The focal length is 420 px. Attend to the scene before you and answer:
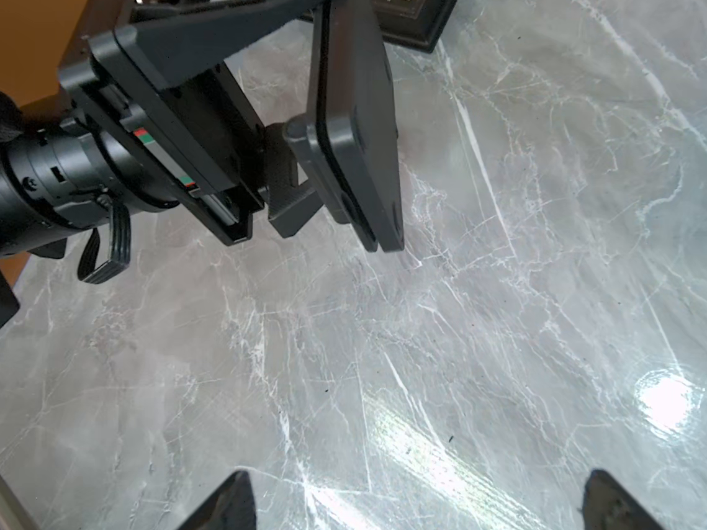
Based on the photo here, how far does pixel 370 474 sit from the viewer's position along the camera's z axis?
11.59 inches

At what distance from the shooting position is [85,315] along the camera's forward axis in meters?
0.469

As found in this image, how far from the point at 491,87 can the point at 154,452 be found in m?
0.396

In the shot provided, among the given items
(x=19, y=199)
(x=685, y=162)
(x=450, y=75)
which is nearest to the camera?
(x=19, y=199)

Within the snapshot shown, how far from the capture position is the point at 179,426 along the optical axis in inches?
15.06

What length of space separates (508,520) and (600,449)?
2.73 inches

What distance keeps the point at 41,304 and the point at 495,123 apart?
19.65 inches

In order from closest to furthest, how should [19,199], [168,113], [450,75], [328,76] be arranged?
[328,76] < [168,113] < [19,199] < [450,75]

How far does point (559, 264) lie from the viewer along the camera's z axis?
26.2 cm

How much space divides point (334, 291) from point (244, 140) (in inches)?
5.89

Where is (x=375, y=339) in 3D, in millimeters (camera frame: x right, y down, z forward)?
(19, 51, 314)

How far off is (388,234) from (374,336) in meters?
0.162

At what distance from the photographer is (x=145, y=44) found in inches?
5.75

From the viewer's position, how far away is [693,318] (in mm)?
220

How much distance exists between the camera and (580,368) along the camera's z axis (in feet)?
0.800

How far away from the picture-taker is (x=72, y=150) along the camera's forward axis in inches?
7.45

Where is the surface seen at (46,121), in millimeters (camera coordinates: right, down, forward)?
(-122, -55, 192)

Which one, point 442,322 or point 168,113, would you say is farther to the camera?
point 442,322

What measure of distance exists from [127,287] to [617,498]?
459mm

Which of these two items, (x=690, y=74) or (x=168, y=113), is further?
(x=690, y=74)

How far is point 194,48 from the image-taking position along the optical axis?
15.2 centimetres

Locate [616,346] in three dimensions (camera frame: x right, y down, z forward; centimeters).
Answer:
(16.2, 4.7, 23.7)

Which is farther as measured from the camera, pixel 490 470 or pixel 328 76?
pixel 490 470
